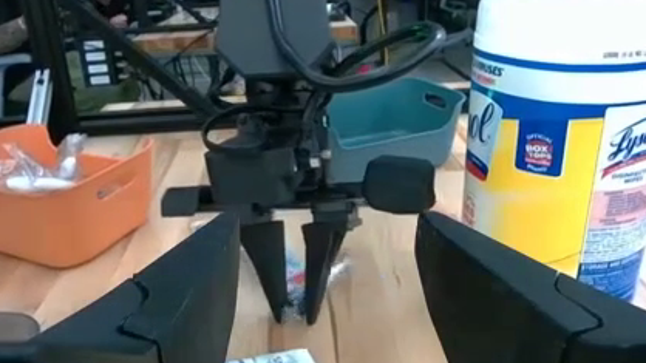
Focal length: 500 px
Operator question: how far should I jog the arm left/right and up/down to center on the white-lidded Lysol tub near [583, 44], in centimeters? No need to be exact.
Answer: 13 cm to the right and 3 cm up
Fingertips: closer than 30 cm to the orange tray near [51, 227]?
Answer: No
what's the forward distance to the white-lidded Lysol tub from the fingertips along the gripper's axis
Answer in centimeters. No need to be exact.
Answer: Approximately 14 cm
